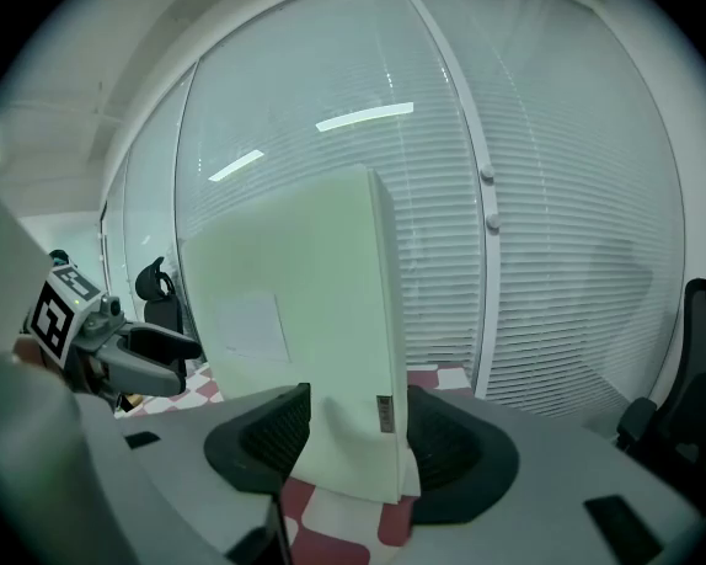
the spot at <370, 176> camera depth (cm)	9.9
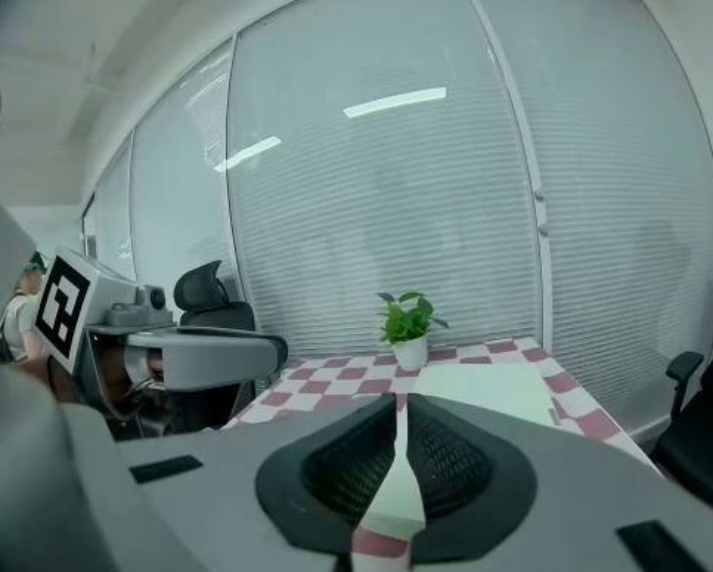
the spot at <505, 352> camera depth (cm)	52.6
